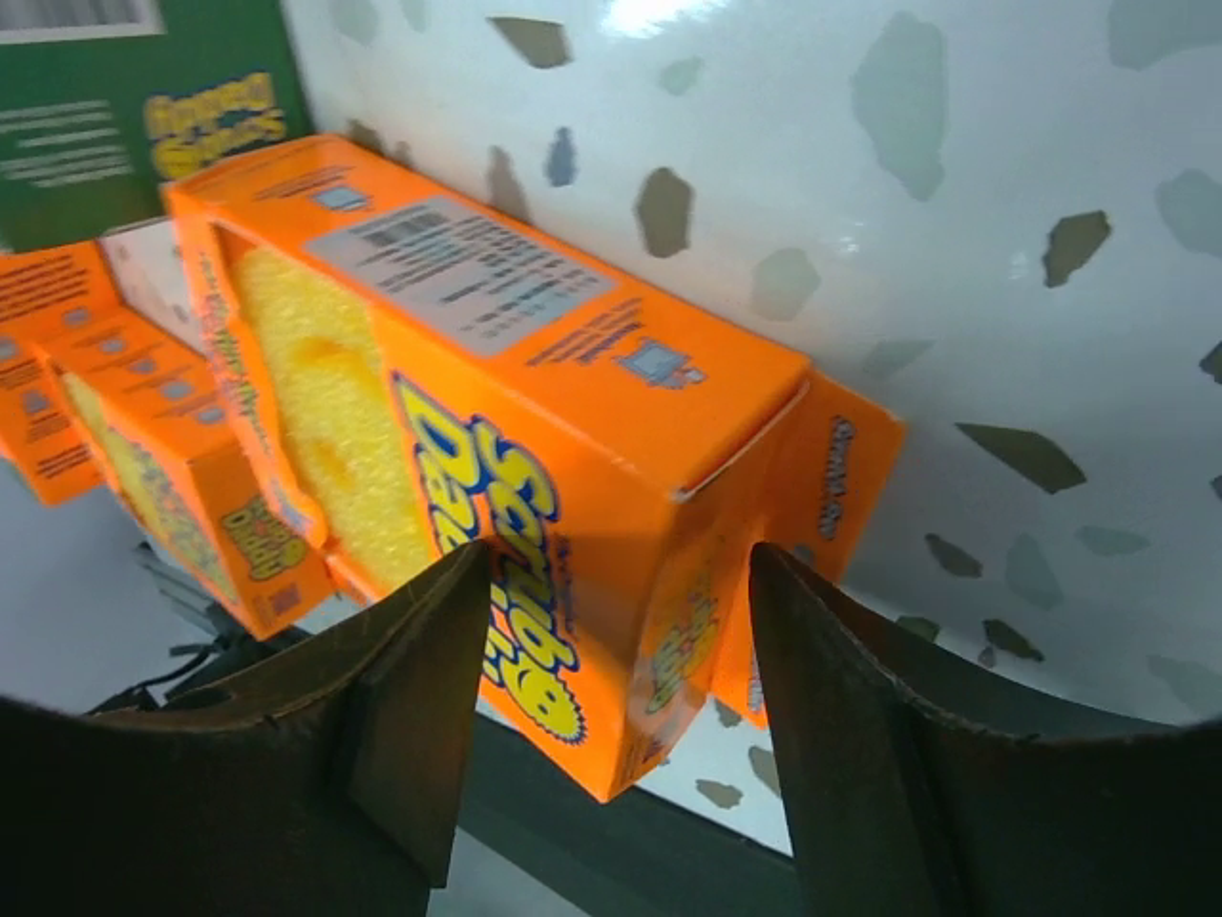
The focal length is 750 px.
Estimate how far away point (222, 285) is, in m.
0.158
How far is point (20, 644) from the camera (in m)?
0.635
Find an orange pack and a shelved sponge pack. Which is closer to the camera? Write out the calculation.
Orange pack: pixel (138, 390), depth: about 29.2 cm
Shelved sponge pack: pixel (440, 373), depth: about 12.4 cm
Compare the depths: 12.4 < 29.2
Closer: shelved sponge pack
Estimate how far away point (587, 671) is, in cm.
14.2
